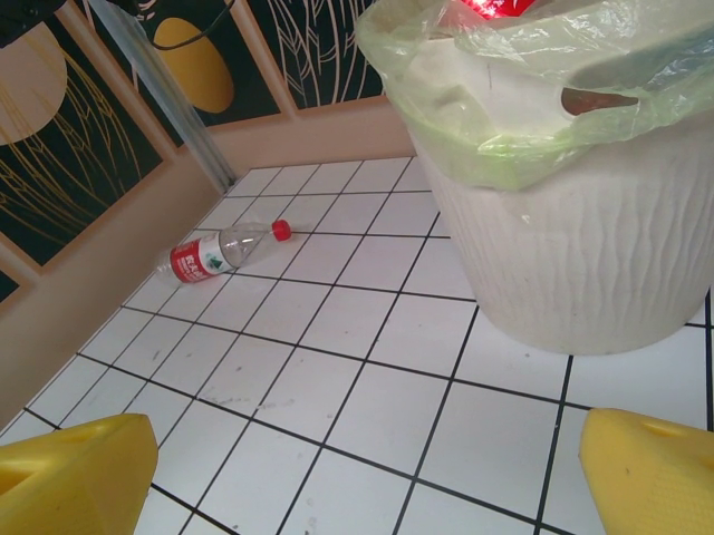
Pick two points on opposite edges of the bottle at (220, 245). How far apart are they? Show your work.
Actual span: about 6.1 cm
Edge pixels: (216, 232), (229, 269)
Apparent span = sqrt((229 - 216)^2 + (269 - 232)^2) = 39 px
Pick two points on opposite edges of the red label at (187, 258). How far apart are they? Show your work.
Actual span: about 5.9 cm
Edge pixels: (183, 245), (195, 281)
Apparent span = sqrt((195 - 183)^2 + (281 - 245)^2) = 38 px
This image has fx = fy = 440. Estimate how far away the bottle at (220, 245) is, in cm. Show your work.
Distance = focal length * actual span / apparent span = 440 * 6.1 / 39 = 68.8 cm
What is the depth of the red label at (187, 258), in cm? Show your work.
Distance = focal length * actual span / apparent span = 440 * 5.9 / 38 = 68.3 cm
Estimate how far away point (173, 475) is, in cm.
46.6
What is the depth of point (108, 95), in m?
0.799
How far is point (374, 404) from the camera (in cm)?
44.0
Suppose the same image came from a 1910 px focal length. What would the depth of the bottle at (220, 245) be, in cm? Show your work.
Distance = focal length * actual span / apparent span = 1910 * 6.1 / 39 = 298.7 cm
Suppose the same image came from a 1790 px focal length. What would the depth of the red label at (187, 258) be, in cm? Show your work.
Distance = focal length * actual span / apparent span = 1790 * 5.9 / 38 = 277.9 cm
